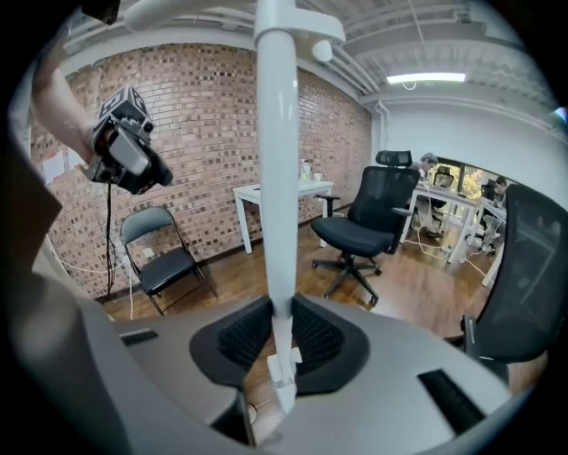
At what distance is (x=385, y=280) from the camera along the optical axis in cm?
98.2

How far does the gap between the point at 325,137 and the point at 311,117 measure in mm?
384

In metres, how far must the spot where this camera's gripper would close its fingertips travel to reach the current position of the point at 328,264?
1.150

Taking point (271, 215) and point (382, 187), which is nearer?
point (271, 215)

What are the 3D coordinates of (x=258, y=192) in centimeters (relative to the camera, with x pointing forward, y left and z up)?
(98.5, 17.6, 25.2)

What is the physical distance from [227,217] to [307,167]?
0.942 metres

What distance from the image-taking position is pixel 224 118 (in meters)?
1.019

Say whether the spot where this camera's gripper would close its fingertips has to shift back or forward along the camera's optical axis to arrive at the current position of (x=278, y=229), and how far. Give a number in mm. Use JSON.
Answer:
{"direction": "back", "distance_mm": 33}

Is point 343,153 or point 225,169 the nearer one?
point 225,169

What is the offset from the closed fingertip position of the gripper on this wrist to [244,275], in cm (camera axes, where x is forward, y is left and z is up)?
(112.4, 35.7, -43.4)

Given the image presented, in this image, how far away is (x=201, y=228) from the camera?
123.6 cm

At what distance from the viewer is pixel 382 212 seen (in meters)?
0.892

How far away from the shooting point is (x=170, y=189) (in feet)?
3.171

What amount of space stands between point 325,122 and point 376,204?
5.351 ft

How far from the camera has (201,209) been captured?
3.880ft

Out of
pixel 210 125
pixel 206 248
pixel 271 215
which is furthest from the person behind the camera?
pixel 206 248

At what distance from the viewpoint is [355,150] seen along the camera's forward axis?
2394 mm

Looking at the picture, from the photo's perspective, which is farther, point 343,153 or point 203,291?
point 343,153

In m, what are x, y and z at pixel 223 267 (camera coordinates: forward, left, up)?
(1.355, 0.639, -0.448)

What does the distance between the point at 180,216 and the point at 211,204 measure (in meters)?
0.319

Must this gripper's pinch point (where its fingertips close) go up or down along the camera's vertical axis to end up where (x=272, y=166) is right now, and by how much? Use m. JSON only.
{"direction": "up", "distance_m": 0.082}

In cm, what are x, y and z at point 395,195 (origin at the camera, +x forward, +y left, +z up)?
(84.2, -87.7, 23.8)

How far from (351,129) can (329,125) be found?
28.95 inches

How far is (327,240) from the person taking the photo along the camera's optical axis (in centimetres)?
81.5

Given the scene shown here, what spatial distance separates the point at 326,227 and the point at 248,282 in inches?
32.98

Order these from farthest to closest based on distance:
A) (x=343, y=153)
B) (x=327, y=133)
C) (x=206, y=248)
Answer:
(x=343, y=153) → (x=327, y=133) → (x=206, y=248)

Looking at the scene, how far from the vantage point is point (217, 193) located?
1.235 meters
